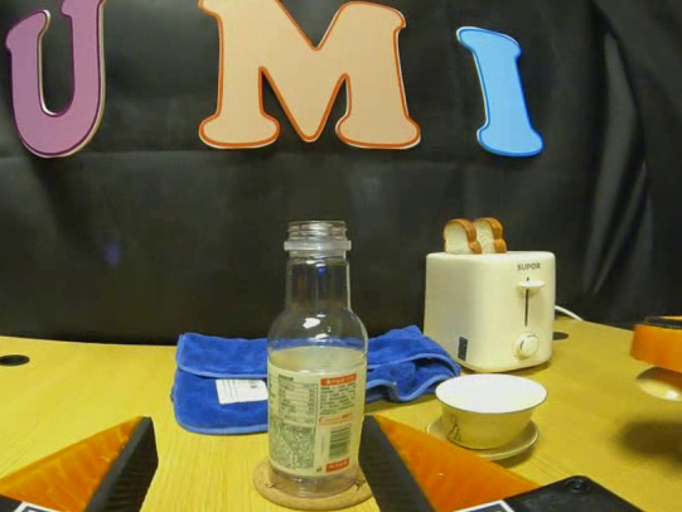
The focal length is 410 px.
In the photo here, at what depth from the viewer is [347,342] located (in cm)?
21.7

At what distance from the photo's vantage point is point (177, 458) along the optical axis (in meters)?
0.256

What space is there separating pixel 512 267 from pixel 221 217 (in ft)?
1.296

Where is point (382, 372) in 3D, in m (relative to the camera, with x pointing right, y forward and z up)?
(0.044, 0.374, -0.127)

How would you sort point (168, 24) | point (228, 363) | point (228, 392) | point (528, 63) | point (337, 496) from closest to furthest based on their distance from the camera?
point (337, 496), point (228, 392), point (228, 363), point (168, 24), point (528, 63)

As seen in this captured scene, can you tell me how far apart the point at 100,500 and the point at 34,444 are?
273mm

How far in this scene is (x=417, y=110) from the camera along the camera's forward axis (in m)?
0.603

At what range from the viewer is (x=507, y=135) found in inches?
25.93

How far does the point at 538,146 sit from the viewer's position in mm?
679

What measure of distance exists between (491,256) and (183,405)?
379mm

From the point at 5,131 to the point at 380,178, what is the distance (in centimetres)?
62.6

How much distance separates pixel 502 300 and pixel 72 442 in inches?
18.49

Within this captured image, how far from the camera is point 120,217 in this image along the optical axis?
0.523 metres

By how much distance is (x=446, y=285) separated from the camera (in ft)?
1.767

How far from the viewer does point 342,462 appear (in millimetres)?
218

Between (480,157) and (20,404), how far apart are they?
0.768 meters

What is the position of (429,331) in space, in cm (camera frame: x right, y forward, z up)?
(13.6, 58.9, -12.6)

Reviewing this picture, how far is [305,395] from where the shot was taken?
0.685ft

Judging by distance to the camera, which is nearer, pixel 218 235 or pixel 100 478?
pixel 100 478

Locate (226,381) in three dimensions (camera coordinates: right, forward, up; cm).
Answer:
(-11.1, 37.8, -14.6)

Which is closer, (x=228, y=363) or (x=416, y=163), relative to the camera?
(x=228, y=363)

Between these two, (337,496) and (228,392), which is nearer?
(337,496)

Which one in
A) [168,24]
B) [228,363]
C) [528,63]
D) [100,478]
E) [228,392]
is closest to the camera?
[100,478]
